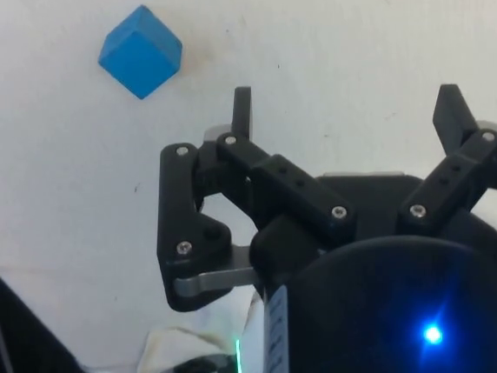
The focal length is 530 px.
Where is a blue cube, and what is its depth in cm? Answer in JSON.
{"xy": [140, 52], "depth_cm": 45.0}
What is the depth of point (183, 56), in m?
0.511
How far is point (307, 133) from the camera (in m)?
0.582
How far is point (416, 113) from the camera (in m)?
0.577
